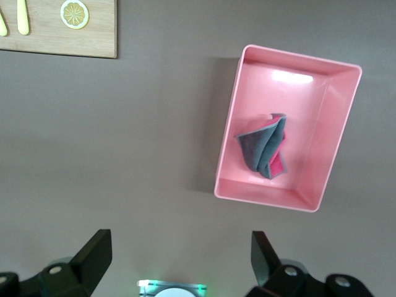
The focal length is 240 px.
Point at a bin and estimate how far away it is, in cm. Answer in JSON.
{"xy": [308, 100], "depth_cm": 57.9}
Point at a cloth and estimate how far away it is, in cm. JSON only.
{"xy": [262, 146], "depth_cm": 53.5}
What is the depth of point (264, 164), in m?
0.568
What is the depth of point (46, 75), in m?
0.559
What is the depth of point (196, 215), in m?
0.647
